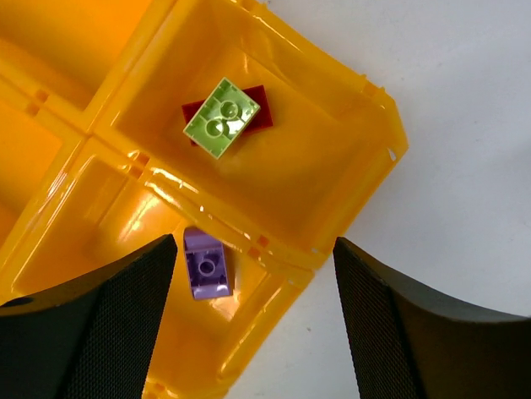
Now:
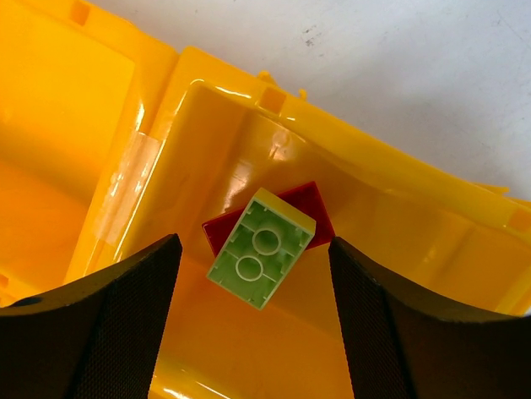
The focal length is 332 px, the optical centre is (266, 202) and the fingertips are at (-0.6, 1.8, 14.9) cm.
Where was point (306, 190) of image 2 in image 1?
[257, 89]
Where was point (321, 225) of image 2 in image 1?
[263, 113]
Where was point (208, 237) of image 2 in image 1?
[184, 115]
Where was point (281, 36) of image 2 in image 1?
out of view
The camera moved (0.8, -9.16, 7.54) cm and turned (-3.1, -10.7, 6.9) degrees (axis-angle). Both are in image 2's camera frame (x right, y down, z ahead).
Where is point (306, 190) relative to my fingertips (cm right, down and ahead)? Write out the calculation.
Same point in image 1: (257, 89)
Lens distortion: small
With the camera's turn undone = (257, 89) rotated by (3.1, 10.7, -6.9) degrees = (305, 66)
Parallax in y = 66 − 190 = -124 px
Pixels from centre = 66 − 202 = -136 px
Depth = (focal length × move down − pixels from centre × move ahead) / parallax = (332 × (-9.16) − (-136) × 7.54) / (-124) = (-3041.12 − (-1025.44)) / (-124) = -2015.68 / (-124) = 16.3 cm
Right of the camera = (x − centre x) × depth / focal length = (306 − 266) × 16.3 / 332 = 2.0 cm
Down from the camera = (y − centre y) × depth / focal length = (190 − 202) × 16.3 / 332 = -0.6 cm
Offset = (right, down, depth) − fingertips = (2.0, -0.6, 16.3) − (-0.6, 1.8, 14.9) = (2.6, -2.4, 1.4) cm
Between the fingers? no
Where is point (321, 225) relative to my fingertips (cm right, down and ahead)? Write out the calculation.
Same point in image 1: (263, 113)
Lens distortion: small
With the camera's turn undone = (263, 113) rotated by (3.1, 10.7, -6.9) degrees = (314, 89)
Parallax in y = 89 − 225 = -136 px
Pixels from centre = 89 − 202 = -113 px
Depth = (focal length × move down − pixels from centre × move ahead) / parallax = (332 × (-9.16) − (-113) × 7.54) / (-136) = (-3041.12 − (-852.02)) / (-136) = -2189.1 / (-136) = 16.1 cm
Right of the camera = (x − centre x) × depth / focal length = (321 − 266) × 16.1 / 332 = 2.7 cm
Down from the camera = (y − centre y) × depth / focal length = (225 − 202) × 16.1 / 332 = 1.1 cm
Offset = (right, down, depth) − fingertips = (2.7, 1.1, 16.1) − (-0.6, 1.8, 14.9) = (3.3, -0.7, 1.2) cm
Between the fingers? maybe
